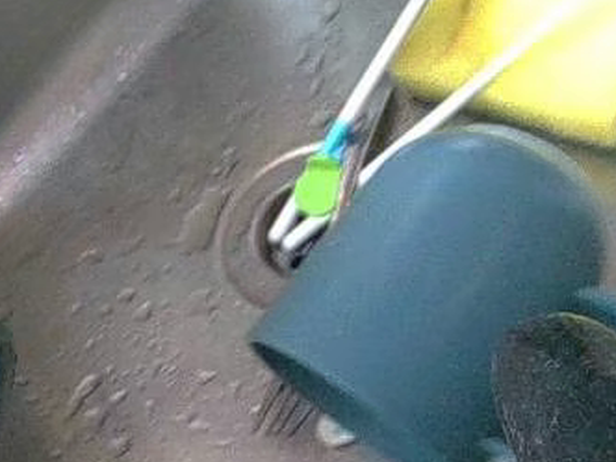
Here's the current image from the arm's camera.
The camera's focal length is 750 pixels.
The scene depth at the yellow sponge located at (576,6) is 28 centimetres.
The camera is separated from pixel (275,355) by 21 centimetres.
Measured from the camera, pixel (375,2) is 36 centimetres away.
The blue mug located at (429,308) and pixel (509,19) differ in depth, and the closer of them is the blue mug located at (429,308).
The depth of pixel (611,357) is 9 centimetres.
The distance from the camera to pixel (279,77) is 36 centimetres.
Pixel (509,175) is at a depth of 20 centimetres.
